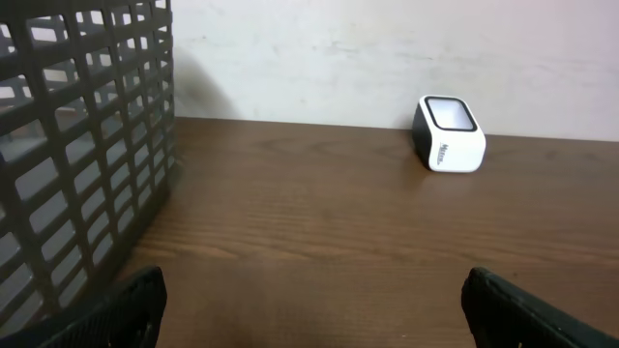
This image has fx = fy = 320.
Question: Please report the left/right offset of the grey basket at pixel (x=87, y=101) from the gripper. (in inches)
Answer: 5.6 in to the left, approximately.

Question: if the hand moves 10 in straight ahead, does it still fall short of the grey basket
(Y/N)
Answer: N.

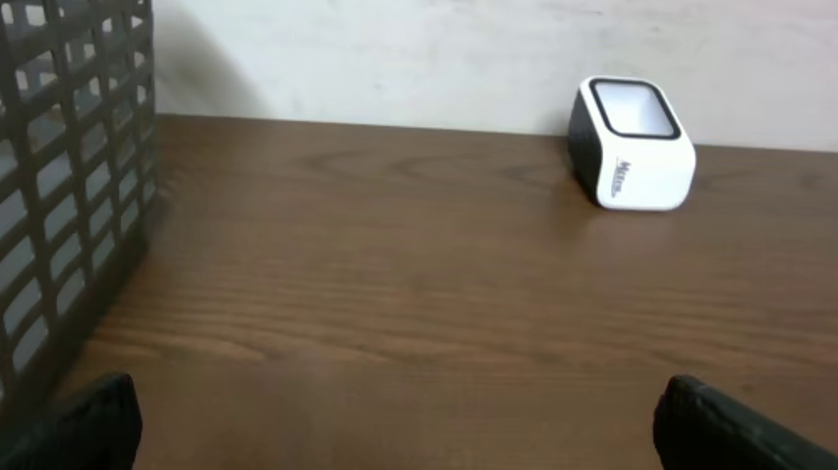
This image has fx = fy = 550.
Question: Please report the left/right offset of the grey basket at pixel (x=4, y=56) from the gripper. (in inches)
Answer: 5.6 in to the left, approximately.

Question: if the hand moves 3.4 in straight ahead, does it still fall short of the grey basket
(Y/N)
Answer: Y.

